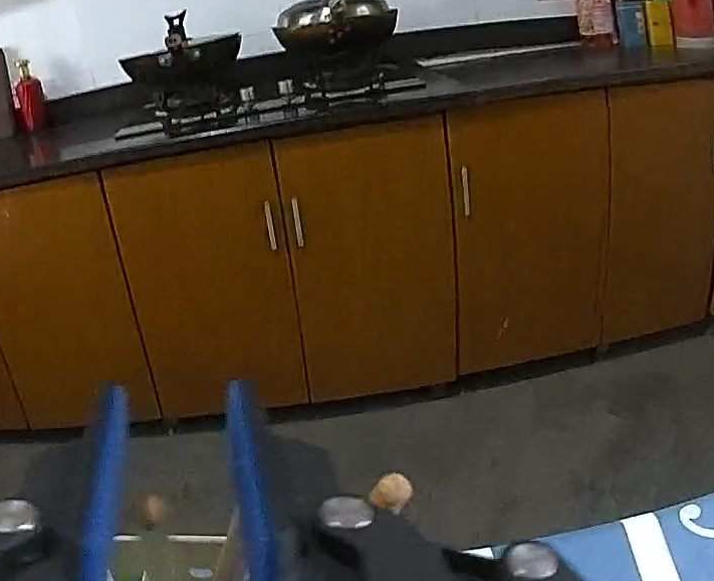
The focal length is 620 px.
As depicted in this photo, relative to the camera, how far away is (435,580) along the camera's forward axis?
0.076 meters

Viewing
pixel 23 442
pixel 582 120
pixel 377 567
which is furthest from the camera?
pixel 23 442

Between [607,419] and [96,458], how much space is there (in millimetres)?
1509

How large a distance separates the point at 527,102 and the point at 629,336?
71.4 cm

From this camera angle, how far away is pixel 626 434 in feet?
4.444

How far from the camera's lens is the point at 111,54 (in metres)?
1.614

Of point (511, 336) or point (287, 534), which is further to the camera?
point (511, 336)

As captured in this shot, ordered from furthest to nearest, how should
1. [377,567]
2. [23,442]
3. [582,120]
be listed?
1. [23,442]
2. [582,120]
3. [377,567]

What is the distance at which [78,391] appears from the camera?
4.713ft

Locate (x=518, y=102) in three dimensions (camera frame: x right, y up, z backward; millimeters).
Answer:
(372, 395, -1286)

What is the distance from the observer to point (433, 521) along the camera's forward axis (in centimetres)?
121.2

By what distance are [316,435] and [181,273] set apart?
1.697ft

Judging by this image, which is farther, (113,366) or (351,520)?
(113,366)

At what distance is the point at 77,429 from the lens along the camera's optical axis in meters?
1.516

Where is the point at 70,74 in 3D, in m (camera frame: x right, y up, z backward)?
(-0.829, 0.649, -1.616)

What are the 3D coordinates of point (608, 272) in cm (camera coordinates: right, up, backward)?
(65.2, 3.4, -149.3)

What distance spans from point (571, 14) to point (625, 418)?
119.4cm

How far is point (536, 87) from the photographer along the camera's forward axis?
1.278 meters

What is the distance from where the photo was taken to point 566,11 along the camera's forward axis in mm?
1746

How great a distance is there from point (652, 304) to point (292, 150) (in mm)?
1050

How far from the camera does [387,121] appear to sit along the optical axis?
49.81 inches

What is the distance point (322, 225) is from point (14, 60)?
1119mm

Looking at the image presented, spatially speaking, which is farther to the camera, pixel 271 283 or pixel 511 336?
pixel 511 336
